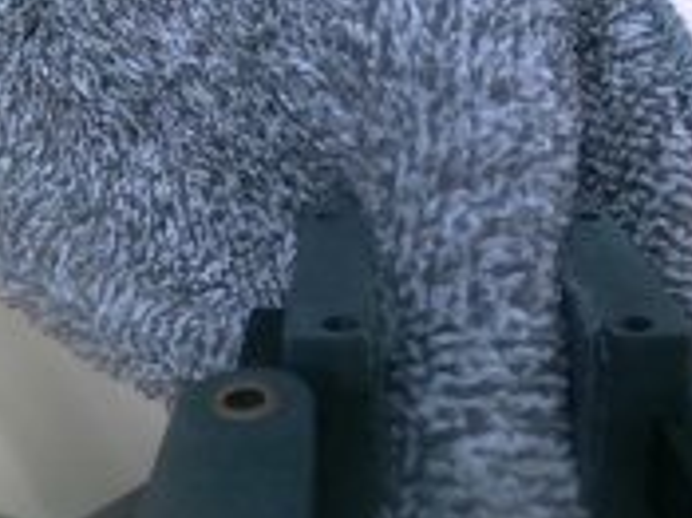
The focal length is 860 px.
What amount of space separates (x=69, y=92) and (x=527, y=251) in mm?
67

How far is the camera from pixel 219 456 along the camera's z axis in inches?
2.51

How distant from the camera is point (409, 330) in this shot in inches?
3.43

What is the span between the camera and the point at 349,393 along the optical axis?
0.247ft

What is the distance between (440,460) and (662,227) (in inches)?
1.86

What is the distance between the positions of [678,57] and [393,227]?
59 mm

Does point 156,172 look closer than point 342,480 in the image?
No

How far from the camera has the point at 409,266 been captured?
9.0cm

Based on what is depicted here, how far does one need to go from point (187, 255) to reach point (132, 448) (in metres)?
0.093

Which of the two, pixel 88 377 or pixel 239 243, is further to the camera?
pixel 88 377

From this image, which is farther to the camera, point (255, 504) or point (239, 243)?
point (239, 243)

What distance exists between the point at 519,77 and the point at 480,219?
0.023m

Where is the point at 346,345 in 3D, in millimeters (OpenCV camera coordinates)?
(0, 7, 75)

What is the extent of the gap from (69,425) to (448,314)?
13.2 cm

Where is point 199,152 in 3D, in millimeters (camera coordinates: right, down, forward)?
(-20, -14, 115)

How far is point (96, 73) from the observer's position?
0.391 feet

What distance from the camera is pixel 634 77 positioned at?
11.9cm

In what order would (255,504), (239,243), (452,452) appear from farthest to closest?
(239,243) > (452,452) > (255,504)

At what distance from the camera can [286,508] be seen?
0.192 ft

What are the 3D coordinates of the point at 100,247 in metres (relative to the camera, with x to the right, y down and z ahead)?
(-0.031, -0.002, 0.110)

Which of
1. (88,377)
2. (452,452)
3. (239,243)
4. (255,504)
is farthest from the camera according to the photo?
(88,377)

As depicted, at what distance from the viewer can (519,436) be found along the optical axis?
8.1 centimetres

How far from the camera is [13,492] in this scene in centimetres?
18.8
